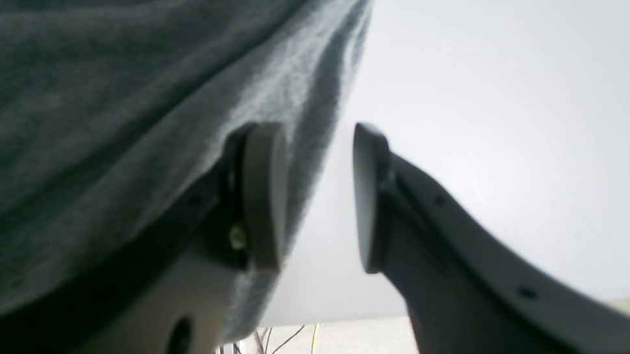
Estimate the true distance between the point at (x=288, y=306) and the point at (x=388, y=126). (Unit: inches)
Estimated: 3.7 inches.
Estimate how far from the lens the point at (x=288, y=306) is. (Unit: inches)
It's 6.1 inches away.
What's the distance from my viewpoint to the point at (x=536, y=255) (inches)?
6.4 inches from the camera.
does the camera sit more than 15 inches from the point at (x=453, y=181)
Write 1 for yes and 0 for no.
0
Please tell me the depth of the point at (x=388, y=126) as seen from the camera. (Unit: inches)
It's roughly 6.6 inches from the lens.
